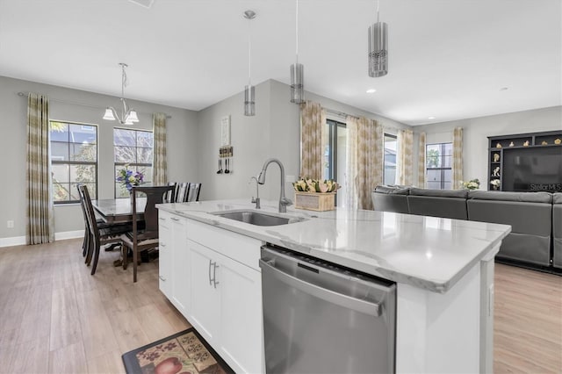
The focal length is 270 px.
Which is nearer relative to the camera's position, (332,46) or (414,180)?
(332,46)

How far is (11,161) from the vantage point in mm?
4270

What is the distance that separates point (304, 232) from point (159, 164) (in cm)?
519

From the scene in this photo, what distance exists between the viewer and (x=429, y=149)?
26.2ft

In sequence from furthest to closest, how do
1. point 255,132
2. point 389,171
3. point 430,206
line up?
point 389,171
point 255,132
point 430,206

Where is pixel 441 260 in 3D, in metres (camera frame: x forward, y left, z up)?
(0.82, -0.49, -0.22)

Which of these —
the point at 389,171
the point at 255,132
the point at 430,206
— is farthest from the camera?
the point at 389,171

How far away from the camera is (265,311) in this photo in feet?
3.96

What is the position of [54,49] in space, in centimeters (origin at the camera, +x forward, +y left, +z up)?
(329, 279, 169)

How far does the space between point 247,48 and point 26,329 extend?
3.40 meters

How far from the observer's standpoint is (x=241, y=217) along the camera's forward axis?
6.91 feet

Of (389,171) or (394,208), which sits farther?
(389,171)

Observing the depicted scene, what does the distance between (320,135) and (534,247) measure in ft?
11.0

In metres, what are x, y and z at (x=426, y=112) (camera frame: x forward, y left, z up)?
(6.50, -3.53, 1.80)

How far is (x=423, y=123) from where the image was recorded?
25.6 feet

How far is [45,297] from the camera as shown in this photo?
2.51 m

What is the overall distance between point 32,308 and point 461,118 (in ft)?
29.7

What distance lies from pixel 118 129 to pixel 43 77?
134cm

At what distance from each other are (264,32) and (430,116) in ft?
18.6

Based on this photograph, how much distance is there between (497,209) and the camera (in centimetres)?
329

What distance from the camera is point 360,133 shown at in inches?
236

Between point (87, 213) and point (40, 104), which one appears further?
point (40, 104)

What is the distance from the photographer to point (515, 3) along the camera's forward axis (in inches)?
95.9
